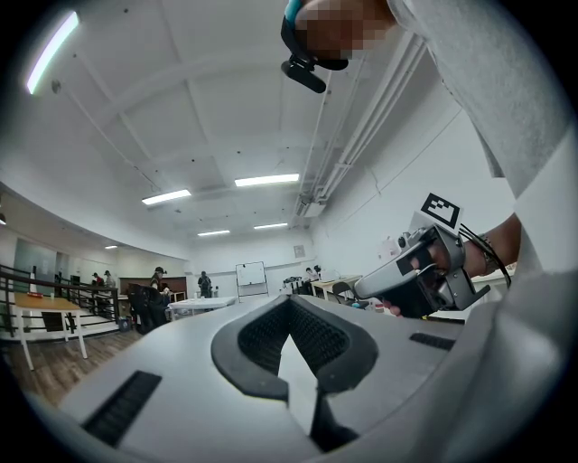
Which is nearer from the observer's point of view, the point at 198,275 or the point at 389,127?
the point at 389,127

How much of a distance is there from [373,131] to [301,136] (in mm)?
1505

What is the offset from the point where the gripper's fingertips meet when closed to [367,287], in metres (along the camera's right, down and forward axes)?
(0.090, 0.017, 0.038)

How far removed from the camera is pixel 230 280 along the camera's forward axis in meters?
5.43

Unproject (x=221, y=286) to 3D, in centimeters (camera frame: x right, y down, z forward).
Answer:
(-286.7, 241.4, 532.1)

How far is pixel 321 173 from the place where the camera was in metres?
3.22

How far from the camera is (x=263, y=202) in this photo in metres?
4.51

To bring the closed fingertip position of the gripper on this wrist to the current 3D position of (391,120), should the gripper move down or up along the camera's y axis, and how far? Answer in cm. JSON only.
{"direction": "up", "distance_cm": 186.9}

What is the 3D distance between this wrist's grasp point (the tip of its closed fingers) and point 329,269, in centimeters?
508.6

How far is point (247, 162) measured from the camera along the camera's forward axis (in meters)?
2.97

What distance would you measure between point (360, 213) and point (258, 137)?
9.017 feet

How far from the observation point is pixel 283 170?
340.8cm

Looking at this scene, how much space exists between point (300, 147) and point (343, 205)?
6.147 feet

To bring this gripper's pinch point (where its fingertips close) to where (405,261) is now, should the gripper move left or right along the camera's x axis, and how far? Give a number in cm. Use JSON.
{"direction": "right", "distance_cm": 13.4}

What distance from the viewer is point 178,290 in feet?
15.80

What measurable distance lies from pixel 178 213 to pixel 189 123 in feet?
10.88

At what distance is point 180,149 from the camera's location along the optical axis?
219.4cm

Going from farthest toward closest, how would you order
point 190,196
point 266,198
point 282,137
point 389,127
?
1. point 266,198
2. point 190,196
3. point 282,137
4. point 389,127

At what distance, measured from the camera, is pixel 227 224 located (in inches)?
213.17

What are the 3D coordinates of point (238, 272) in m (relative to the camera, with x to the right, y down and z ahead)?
(-2.089, 1.795, 5.474)

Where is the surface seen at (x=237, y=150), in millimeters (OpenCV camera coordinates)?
(-1090, -1746, 2627)

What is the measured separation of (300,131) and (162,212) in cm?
491.0

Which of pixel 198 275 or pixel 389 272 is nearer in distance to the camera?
pixel 389 272

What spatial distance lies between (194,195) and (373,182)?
4474 millimetres

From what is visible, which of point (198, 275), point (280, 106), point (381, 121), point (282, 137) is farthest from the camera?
point (198, 275)

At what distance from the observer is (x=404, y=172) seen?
1.63 m

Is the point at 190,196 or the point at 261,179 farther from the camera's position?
the point at 190,196
